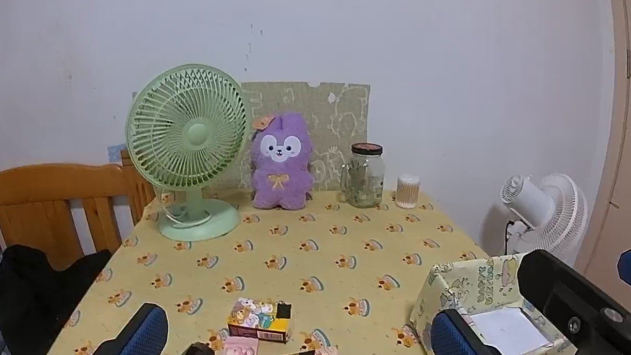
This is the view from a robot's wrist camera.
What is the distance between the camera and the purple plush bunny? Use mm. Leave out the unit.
697
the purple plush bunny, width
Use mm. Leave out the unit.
124
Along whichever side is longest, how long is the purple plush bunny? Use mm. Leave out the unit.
223
